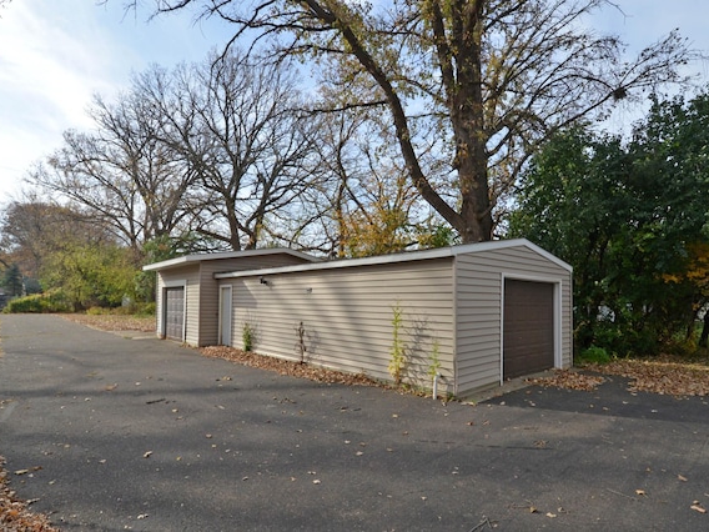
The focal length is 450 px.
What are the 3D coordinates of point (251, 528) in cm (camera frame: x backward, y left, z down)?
(-301, 70, 178)

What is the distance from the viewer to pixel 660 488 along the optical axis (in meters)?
3.77

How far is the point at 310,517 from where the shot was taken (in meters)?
3.18

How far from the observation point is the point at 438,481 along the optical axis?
3.85 m

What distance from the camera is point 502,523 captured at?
3126 mm

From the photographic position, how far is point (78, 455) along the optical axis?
4361 millimetres

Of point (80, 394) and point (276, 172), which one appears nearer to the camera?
point (80, 394)

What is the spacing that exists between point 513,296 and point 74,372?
8.76 meters

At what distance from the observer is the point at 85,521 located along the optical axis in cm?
307

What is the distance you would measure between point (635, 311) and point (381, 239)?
986cm

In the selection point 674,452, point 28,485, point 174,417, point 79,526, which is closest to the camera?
point 79,526

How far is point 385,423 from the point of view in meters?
5.60

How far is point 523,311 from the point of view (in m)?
8.87

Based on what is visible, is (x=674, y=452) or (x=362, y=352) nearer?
(x=674, y=452)

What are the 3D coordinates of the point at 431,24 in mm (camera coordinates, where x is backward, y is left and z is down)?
(-10988, -1865, -5891)

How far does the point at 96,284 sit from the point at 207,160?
41.3 feet

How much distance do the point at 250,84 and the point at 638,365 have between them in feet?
79.2

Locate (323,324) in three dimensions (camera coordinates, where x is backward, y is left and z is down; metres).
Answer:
(-9.38, 0.65, 1.22)

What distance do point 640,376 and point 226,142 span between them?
23798 mm

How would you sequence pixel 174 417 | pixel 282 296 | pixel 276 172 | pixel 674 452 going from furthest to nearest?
pixel 276 172
pixel 282 296
pixel 174 417
pixel 674 452

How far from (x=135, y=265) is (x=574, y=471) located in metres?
29.4

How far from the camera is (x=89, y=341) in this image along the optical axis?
14.0 metres

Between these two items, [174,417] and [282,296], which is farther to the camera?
[282,296]
